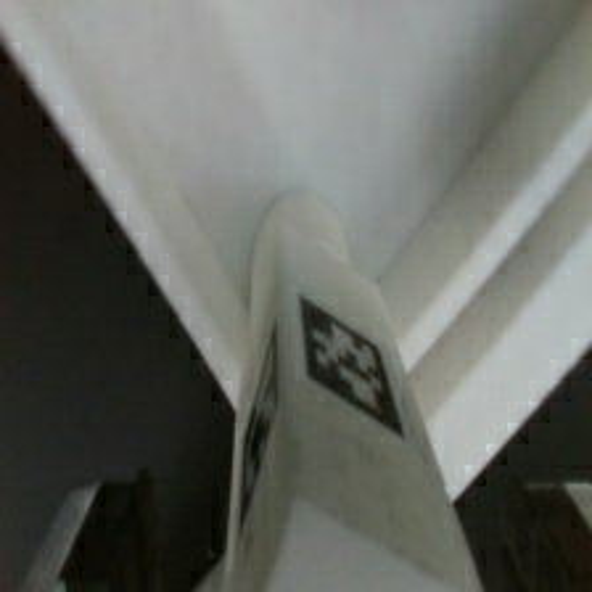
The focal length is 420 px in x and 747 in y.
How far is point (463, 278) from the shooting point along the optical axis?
123 millimetres

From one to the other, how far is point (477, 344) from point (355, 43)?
0.211 ft

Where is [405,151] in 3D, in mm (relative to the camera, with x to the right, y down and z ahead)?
(35, -26, 137)

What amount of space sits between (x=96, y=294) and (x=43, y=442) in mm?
42

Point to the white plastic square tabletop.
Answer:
[292,107]

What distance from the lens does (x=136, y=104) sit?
0.13 metres

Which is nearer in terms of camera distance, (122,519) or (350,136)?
(122,519)

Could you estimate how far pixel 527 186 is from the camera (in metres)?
0.12

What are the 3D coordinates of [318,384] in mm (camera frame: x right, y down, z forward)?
(3, 9, 72)

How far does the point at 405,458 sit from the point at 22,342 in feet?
0.45

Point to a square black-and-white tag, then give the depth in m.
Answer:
(352, 366), 0.081 m

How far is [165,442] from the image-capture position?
0.16 meters

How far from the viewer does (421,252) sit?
0.450 ft

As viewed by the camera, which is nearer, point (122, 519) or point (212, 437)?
point (122, 519)

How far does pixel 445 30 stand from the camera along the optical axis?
0.13m

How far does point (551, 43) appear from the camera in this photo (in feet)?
0.43

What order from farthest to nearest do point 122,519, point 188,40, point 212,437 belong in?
point 212,437, point 188,40, point 122,519

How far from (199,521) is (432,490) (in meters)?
0.12

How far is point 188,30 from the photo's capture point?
0.404ft

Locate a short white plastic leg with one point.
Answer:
(323,437)
